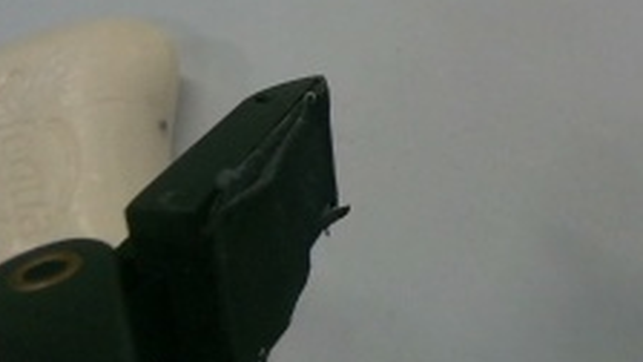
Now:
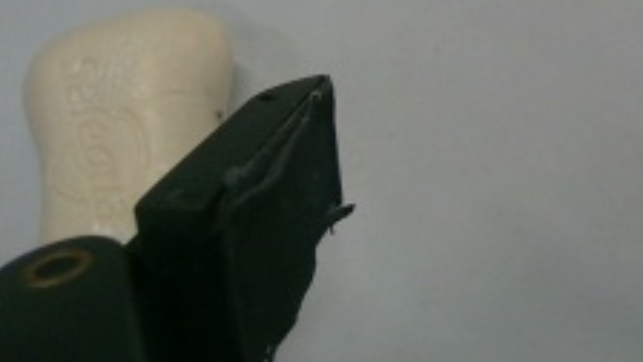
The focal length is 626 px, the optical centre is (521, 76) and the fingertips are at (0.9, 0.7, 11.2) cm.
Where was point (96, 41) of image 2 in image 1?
[25, 52]
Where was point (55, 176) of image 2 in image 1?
out of view
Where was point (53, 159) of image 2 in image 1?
out of view
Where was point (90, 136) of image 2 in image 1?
[14, 150]
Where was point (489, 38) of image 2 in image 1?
[456, 41]
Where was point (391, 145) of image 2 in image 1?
[357, 149]
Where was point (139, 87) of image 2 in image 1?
[70, 95]
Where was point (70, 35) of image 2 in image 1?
[0, 50]
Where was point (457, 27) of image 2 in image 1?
[421, 30]
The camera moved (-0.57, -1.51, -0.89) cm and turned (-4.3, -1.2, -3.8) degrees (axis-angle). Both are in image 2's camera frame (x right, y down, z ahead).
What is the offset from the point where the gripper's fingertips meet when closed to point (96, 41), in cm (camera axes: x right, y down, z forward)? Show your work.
Match in image 1: (25, 52)
Lens distortion: small
Without the rotation = (25, 52) rotated by (4.3, 1.2, 3.8) degrees = (47, -27)
Disparity in y = -27 - 41 = -68 px
Pixels from centre = -27 - 76 = -103 px
Depth = (focal length * move down - pixels from centre * move ahead) / disparity = (626 * (-1.51) - (-103) * (-0.89)) / (-68) = (-945.26 - 91.67) / (-68) = -1036.93 / (-68) = 15.2 cm
Right of the camera = (x - centre x) * depth / focal length = (96 - 521) * 15.2 / 626 = -10.3 cm
Down from the camera = (y - centre y) * depth / focal length = (41 - 76) * 15.2 / 626 = -0.8 cm
Offset = (right, down, depth) - fingertips = (-10.3, -0.8, 15.2) - (0.9, 0.7, 11.2) = (-11.2, -1.5, 4.0) cm
Between the fingers? no
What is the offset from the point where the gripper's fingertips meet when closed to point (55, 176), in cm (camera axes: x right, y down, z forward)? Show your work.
Match in image 1: out of view, so can't triangulate
Depth ~ 13.9 cm
Right of the camera = (x - centre x) * depth / focal length = (55 - 521) * 13.9 / 626 = -10.3 cm
Down from the camera = (y - centre y) * depth / focal length = (176 - 76) * 13.9 / 626 = 2.2 cm
Offset = (right, down, depth) - fingertips = (-10.3, 2.2, 13.9) - (0.9, 0.7, 11.2) = (-11.2, 1.5, 2.7) cm
Between the fingers? no
